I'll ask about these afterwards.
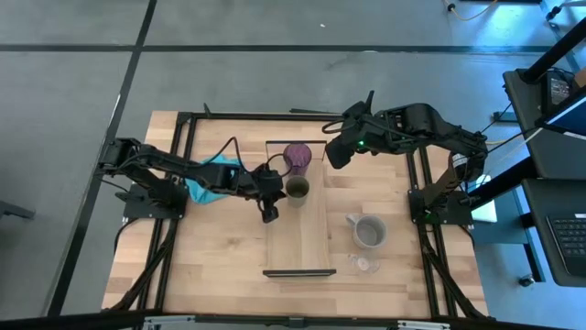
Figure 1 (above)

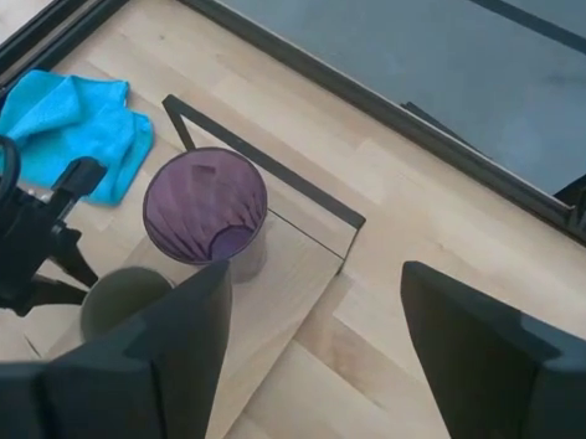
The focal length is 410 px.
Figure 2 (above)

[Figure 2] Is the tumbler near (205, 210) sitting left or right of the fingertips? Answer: left
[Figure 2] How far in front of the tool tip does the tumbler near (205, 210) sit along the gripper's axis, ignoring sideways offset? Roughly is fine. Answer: ~27 cm
